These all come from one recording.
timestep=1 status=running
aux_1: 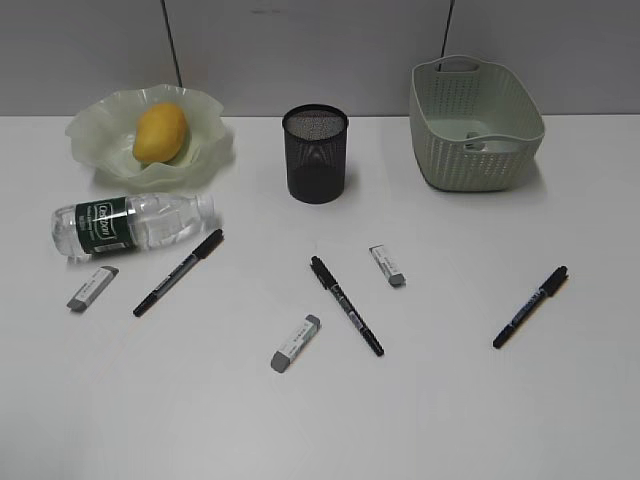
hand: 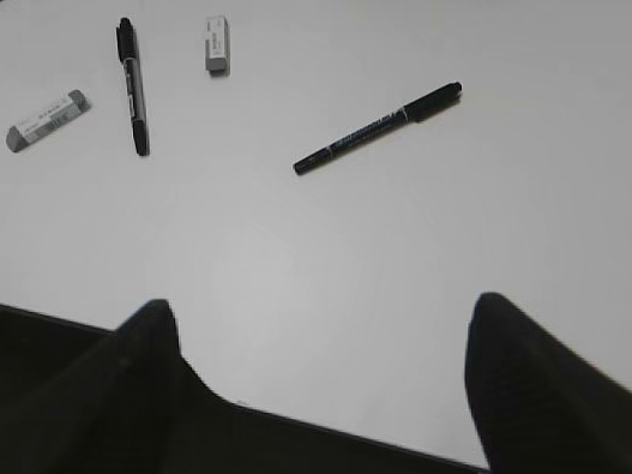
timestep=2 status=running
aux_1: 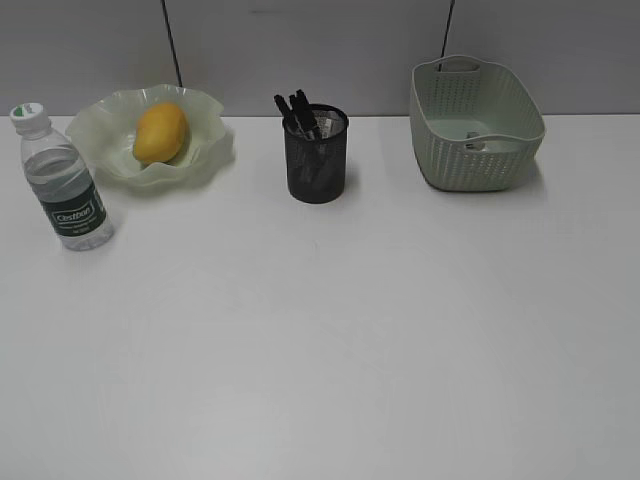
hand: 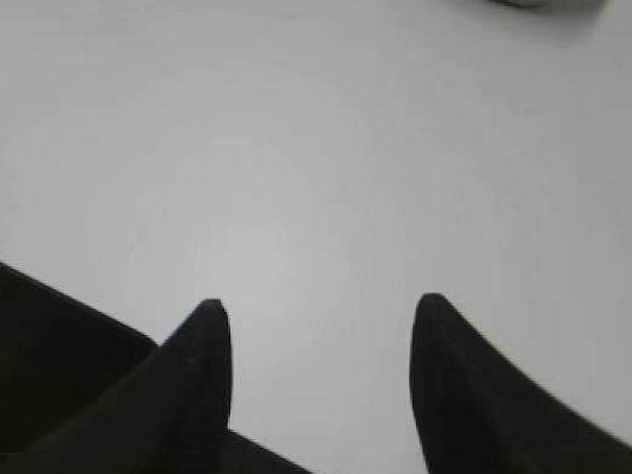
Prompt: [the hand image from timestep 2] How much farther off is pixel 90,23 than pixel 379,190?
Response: 0.065 metres.

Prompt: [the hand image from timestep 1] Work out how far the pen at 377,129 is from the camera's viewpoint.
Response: 0.415 metres.

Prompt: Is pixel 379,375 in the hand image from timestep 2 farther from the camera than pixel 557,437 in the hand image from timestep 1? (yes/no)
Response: Yes.

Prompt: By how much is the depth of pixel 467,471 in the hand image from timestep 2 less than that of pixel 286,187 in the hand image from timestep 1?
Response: 0.318 metres.

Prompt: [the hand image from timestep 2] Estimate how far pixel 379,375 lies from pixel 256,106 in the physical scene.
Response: 0.211 metres.

